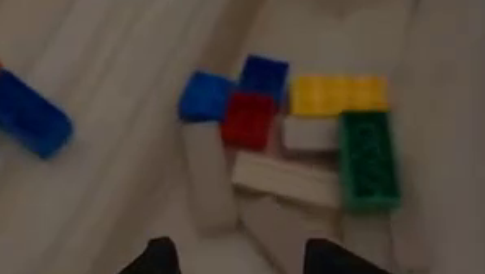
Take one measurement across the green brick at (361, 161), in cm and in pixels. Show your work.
Physical span ≈ 3.5 cm
Edges: (340, 161), (394, 161)
Span in the image = 394 − 340 = 54 px
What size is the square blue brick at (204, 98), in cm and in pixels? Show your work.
Physical span ≈ 3.6 cm
Edges: (197, 121), (213, 75)
Span in the image = √((213 − 197)² + (121 − 75)²) = 49 px
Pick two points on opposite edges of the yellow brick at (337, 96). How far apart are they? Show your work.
Physical span ≈ 6.5 cm
Edges: (292, 96), (386, 96)
Span in the image = 386 − 292 = 94 px
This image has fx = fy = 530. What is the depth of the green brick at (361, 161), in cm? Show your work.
Distance = focal length × physical span ÷ span in the image = 530 × 3.5 ÷ 54 = 34.4 cm
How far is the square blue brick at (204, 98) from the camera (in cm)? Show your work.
Distance = focal length × physical span ÷ span in the image = 530 × 3.6 ÷ 49 = 38.9 cm
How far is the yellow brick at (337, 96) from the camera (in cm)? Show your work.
Distance = focal length × physical span ÷ span in the image = 530 × 6.5 ÷ 94 = 36.6 cm
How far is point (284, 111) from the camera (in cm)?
37.7
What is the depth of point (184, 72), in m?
0.403
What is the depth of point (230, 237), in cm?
34.3
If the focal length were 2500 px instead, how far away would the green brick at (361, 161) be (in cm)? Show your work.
Distance = focal length × physical span ÷ span in the image = 2500 × 3.5 ÷ 54 = 162.0 cm
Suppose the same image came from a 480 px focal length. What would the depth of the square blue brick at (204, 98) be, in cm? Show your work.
Distance = focal length × physical span ÷ span in the image = 480 × 3.6 ÷ 49 = 35.3 cm
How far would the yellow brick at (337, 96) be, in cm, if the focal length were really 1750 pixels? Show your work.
Distance = focal length × physical span ÷ span in the image = 1750 × 6.5 ÷ 94 = 121.0 cm
